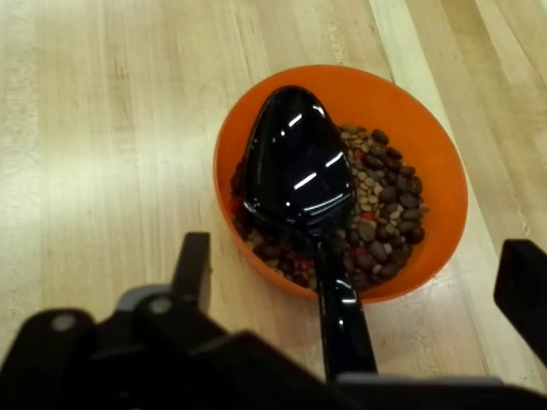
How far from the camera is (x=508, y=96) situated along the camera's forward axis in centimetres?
34.1

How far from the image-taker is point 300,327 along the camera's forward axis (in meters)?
0.259

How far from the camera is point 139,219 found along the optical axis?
10.40 inches

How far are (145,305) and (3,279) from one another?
16.4 centimetres

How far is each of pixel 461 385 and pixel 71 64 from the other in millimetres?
269

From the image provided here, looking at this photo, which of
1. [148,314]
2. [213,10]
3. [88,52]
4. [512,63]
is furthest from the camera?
[512,63]

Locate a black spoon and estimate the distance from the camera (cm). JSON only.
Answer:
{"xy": [300, 169], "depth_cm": 23.9}

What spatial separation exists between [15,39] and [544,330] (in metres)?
0.292

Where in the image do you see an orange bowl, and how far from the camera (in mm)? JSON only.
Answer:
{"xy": [421, 119], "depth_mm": 264}

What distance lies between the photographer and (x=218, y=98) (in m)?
0.300

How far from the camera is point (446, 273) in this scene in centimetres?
28.4

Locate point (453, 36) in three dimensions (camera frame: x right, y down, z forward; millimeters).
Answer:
(119, -112, 351)

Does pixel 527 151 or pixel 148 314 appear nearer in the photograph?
pixel 148 314

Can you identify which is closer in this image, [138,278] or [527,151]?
[138,278]

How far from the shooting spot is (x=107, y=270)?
0.826ft

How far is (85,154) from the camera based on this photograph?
272 millimetres

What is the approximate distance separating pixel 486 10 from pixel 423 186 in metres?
0.175

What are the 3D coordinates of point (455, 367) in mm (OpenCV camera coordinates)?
(90, 81, 266)

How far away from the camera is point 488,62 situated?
1.145ft
